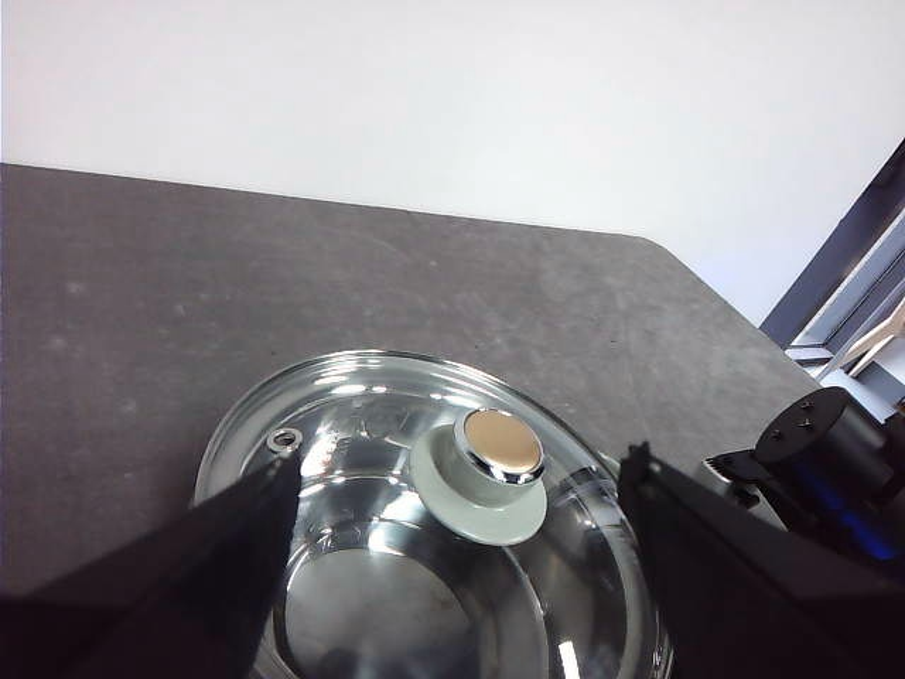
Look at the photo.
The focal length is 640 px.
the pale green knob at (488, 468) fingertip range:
15.5 cm
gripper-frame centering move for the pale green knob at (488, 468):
1.1 cm right and 8.1 cm down
